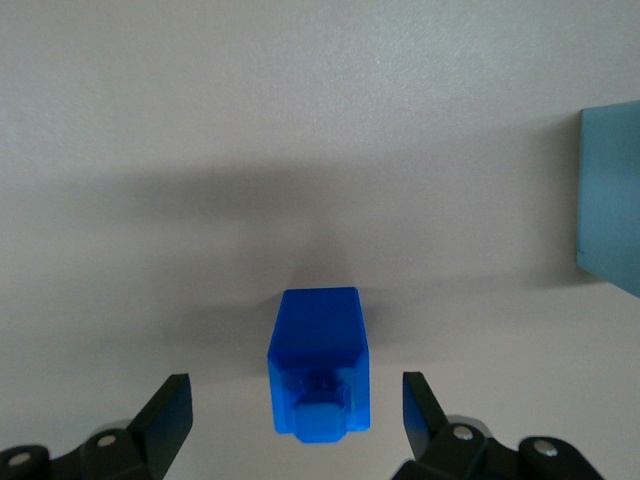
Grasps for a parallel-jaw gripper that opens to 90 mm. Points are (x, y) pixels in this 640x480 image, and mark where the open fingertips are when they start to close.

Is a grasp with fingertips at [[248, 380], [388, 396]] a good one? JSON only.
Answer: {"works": true}

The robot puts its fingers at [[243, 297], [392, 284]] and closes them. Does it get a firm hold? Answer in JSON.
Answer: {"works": false, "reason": "misses"}

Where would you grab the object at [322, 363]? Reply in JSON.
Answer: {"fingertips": [[251, 372], [388, 369]]}

